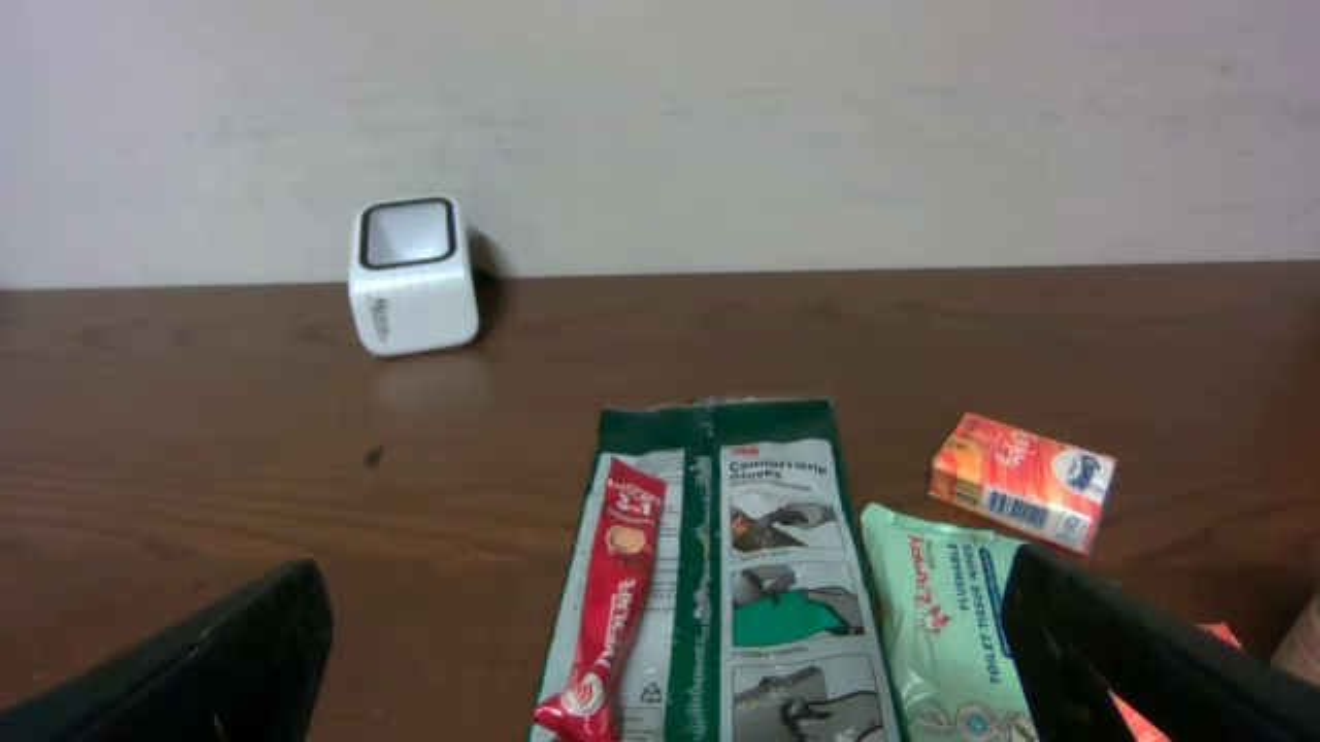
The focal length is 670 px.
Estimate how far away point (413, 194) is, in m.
0.599
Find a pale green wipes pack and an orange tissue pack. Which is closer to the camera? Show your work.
Pale green wipes pack: at (941, 563), depth ≈ 27.2 cm
Orange tissue pack: at (1028, 481), depth ≈ 32.1 cm
Compare the depths: 27.2 < 32.1
Answer: pale green wipes pack
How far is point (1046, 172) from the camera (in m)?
0.554
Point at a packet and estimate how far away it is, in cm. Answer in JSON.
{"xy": [753, 668], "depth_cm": 24.8}
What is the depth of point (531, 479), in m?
0.381
